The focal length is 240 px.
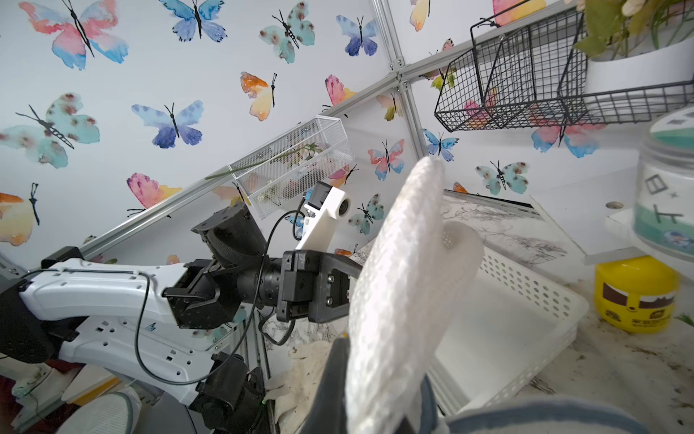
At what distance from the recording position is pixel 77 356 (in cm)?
33.3

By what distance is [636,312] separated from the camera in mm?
316

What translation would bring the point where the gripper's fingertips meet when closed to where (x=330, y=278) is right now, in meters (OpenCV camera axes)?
(-0.018, 0.007, 0.145)

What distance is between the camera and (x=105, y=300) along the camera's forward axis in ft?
0.98

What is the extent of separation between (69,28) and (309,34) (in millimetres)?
492

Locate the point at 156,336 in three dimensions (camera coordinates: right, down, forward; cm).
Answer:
(-30.6, 17.9, 38.6)

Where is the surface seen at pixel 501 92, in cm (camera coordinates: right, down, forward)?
(32.9, -24.7, 52.2)

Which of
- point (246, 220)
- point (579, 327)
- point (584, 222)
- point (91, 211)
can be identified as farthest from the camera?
point (91, 211)

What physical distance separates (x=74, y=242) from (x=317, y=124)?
0.61 metres

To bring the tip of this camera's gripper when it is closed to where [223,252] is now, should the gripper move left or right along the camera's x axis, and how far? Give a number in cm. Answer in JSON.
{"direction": "left", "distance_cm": 13.5}

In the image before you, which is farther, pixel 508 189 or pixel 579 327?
pixel 508 189

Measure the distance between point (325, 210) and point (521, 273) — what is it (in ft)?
1.21

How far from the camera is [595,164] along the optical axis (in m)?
0.49

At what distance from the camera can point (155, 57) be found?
1.781 ft

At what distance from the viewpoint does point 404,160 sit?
879mm

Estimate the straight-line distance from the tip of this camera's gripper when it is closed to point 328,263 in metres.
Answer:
0.15

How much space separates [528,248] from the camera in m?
0.54

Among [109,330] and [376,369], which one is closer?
[376,369]

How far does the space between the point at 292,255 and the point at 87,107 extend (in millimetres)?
618

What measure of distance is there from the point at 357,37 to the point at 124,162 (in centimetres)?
67.2

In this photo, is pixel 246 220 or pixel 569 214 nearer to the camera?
pixel 246 220

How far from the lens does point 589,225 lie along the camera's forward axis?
0.33 meters

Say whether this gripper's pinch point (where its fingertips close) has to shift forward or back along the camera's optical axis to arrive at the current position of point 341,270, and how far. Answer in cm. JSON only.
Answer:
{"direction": "forward", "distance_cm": 14.3}

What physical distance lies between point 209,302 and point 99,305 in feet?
0.49

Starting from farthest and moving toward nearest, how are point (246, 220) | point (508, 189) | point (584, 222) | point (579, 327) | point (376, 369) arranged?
point (508, 189) → point (579, 327) → point (584, 222) → point (246, 220) → point (376, 369)

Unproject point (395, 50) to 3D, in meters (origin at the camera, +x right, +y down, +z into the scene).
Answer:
(0.140, -0.464, 0.731)

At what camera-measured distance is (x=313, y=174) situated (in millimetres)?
560
